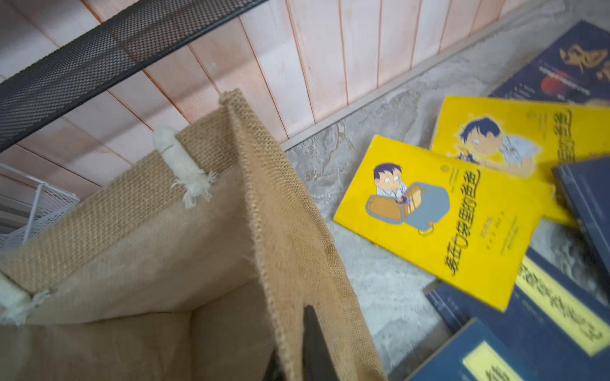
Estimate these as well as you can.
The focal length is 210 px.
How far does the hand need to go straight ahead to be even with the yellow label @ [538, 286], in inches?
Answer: Estimated 4 in.
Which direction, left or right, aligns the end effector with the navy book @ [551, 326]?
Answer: I'm going with right.
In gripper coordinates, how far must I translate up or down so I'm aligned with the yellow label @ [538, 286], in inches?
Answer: You'd move 4 in down.
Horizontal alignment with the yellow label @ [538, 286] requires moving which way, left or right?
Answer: Confirmed: right.
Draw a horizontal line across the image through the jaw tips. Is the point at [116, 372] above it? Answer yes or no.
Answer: No.
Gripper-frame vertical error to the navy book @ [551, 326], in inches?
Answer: Move 5 in down.
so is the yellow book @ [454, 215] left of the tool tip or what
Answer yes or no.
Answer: No
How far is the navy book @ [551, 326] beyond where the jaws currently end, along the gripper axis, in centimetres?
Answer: The navy book @ [551, 326]: 8 cm.
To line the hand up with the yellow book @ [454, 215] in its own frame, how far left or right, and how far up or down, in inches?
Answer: You'd move 8 in right and 2 in down.
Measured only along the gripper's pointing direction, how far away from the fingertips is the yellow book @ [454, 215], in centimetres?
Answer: Approximately 17 cm.
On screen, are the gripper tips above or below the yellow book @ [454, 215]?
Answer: In the 2D image, the gripper tips are below the yellow book @ [454, 215].
